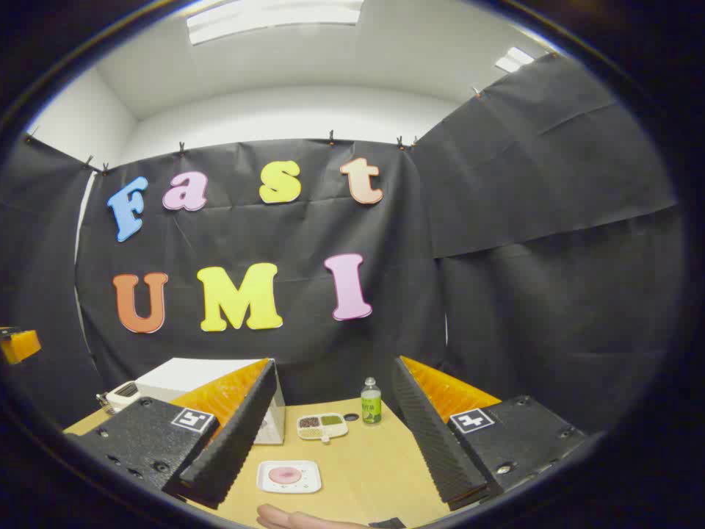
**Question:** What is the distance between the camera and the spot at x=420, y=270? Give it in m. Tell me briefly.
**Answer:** Depth: 1.091 meters.

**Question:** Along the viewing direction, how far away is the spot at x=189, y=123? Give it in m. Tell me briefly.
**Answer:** 0.954 meters or so.

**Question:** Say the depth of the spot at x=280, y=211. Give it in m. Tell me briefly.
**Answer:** About 0.981 meters from the camera.

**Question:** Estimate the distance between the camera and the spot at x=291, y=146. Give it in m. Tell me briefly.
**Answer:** 1.035 meters.

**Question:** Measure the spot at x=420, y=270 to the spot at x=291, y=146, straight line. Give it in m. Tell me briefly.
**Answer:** My estimate is 0.952 meters.

